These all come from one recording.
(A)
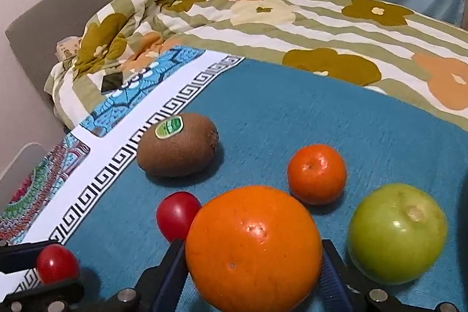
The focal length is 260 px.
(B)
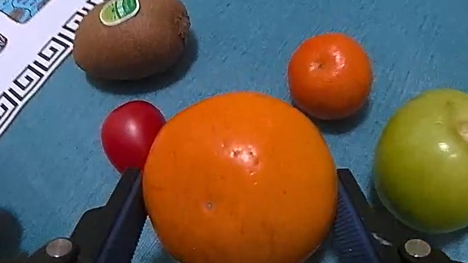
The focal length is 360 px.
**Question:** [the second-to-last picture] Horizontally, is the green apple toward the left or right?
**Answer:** Right

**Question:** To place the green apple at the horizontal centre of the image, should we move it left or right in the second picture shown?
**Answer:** Left

